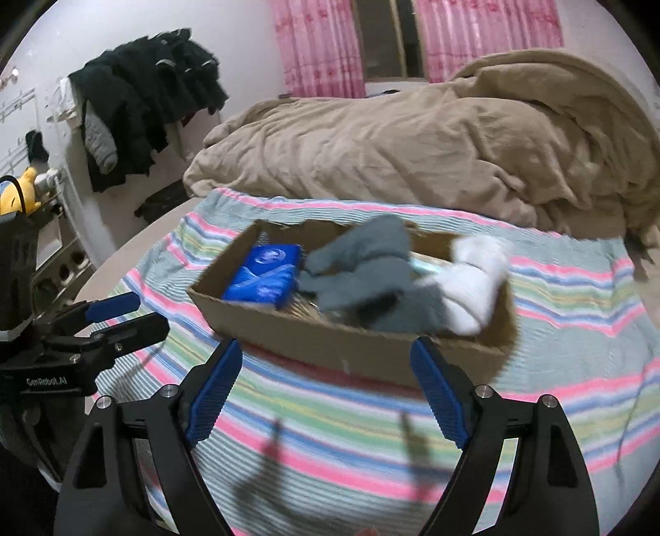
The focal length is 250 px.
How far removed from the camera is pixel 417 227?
22.2 cm

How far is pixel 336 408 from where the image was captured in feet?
0.555

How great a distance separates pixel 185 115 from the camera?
1.220 metres

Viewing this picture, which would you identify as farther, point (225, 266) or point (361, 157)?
point (361, 157)

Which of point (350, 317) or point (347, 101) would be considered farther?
point (347, 101)

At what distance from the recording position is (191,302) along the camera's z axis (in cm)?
27.3

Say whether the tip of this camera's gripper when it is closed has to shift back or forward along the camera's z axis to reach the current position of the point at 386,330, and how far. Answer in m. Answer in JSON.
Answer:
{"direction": "forward", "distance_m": 0.033}

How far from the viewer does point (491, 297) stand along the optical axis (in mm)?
144

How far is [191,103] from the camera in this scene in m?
1.191

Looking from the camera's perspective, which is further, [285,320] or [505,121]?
[505,121]

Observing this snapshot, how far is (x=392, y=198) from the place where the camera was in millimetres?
393

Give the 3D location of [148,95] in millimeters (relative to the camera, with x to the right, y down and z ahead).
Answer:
(-986, -973, 887)

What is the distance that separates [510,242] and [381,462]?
30.4cm

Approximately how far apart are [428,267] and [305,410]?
15.0 cm

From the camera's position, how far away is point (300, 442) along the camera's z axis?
0.149 metres

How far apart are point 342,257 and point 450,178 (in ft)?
0.783

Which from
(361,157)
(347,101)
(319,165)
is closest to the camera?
(361,157)

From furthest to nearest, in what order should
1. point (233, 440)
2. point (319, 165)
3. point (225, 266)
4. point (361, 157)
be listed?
point (319, 165) → point (361, 157) → point (225, 266) → point (233, 440)

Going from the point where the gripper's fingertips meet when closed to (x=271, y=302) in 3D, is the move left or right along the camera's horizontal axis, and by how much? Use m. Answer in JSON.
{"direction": "left", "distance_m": 0.044}

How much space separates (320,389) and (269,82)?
3.046m

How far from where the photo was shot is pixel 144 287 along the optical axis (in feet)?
1.053

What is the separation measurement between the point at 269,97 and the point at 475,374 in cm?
302.5

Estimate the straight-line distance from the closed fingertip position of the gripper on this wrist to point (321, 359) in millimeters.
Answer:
65

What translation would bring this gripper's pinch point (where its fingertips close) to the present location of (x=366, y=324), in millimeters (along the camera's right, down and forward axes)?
(27, 2, 48)

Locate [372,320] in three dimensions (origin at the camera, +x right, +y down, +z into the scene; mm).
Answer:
(32, 35, 174)

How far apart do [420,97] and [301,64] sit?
2.543 metres

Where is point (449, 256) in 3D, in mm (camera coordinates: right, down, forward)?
(114, -13, 218)
